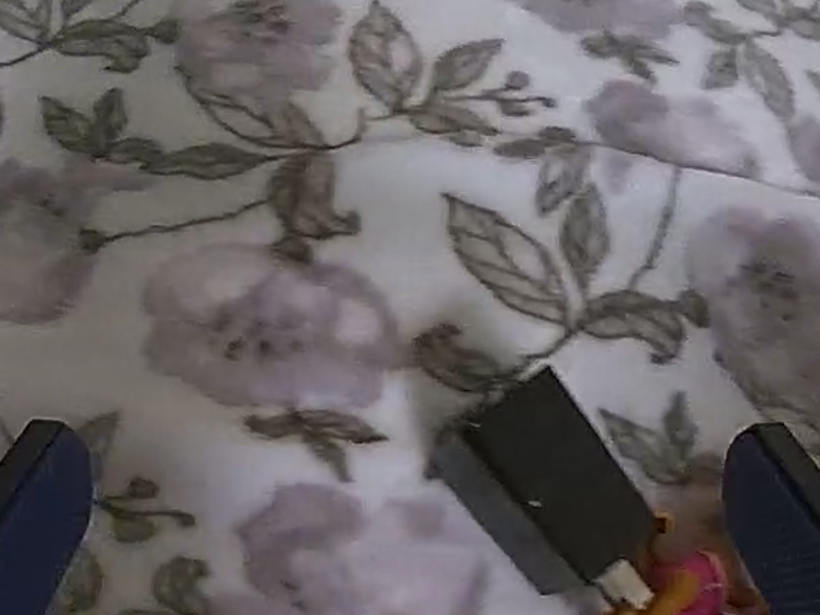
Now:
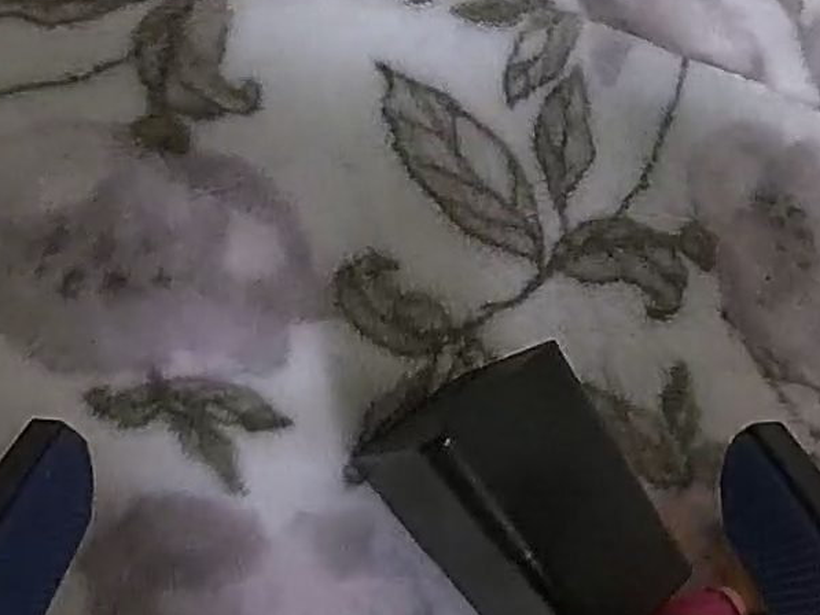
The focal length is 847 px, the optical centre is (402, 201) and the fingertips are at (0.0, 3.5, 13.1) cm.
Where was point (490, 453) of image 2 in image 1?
[520, 457]
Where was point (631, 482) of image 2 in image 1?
[621, 476]
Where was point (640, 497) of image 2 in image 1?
[628, 485]
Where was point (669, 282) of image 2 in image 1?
[670, 335]
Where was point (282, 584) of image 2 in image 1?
[378, 547]
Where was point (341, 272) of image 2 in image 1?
[419, 337]
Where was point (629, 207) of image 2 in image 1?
[637, 283]
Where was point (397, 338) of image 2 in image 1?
[460, 380]
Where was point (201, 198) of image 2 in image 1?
[321, 292]
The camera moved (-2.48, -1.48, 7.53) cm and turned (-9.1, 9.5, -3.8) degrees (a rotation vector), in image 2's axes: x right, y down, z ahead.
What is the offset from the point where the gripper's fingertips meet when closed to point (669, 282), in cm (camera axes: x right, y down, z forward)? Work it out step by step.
In image 1: (670, 335)
Lens distortion: small
Corrected for the turn = (670, 335) rotated by (9.1, -9.5, 3.8) degrees = (515, 209)
Parallax in x = 515 - 669 = -154 px
Pixels from centre = 515 - 402 = 113 px
Depth = (focal length * move right - pixels from centre * move ahead) / parallax = (847 * (-2.48) - 113 * 7.53) / (-154) = (-2100.56 - 850.89) / (-154) = -2951.45 / (-154) = 19.2 cm
Right of the camera ≈ 6.3 cm
Down from the camera ≈ 1.9 cm
From the fingertips = (right, down, depth) - fingertips = (6.3, 1.9, 19.2) - (0.0, 3.5, 13.1) = (6.3, -1.6, 6.1) cm
Would closing now pinch that exact spot? no
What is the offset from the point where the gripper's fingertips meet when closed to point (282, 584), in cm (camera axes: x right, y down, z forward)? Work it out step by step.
In image 1: (378, 547)
Lens distortion: noticeable, but triangulation still works here
Corrected for the turn = (378, 547) rotated by (9.1, -9.5, 3.8) degrees = (222, 397)
Parallax in y = 397 - 584 = -187 px
Pixels from centre = 397 - 201 = 196 px
Depth = (focal length * move down - pixels from centre * move ahead) / parallax = (847 * (-1.48) - 196 * 7.53) / (-187) = (-1253.56 - 1475.88) / (-187) = -2729.44 / (-187) = 14.6 cm
Right of the camera ≈ -2.2 cm
Down from the camera ≈ 7.2 cm
From the fingertips = (right, down, depth) - fingertips = (-2.2, 7.2, 14.6) - (0.0, 3.5, 13.1) = (-2.2, 3.7, 1.5) cm
Would closing now pinch that exact spot? no
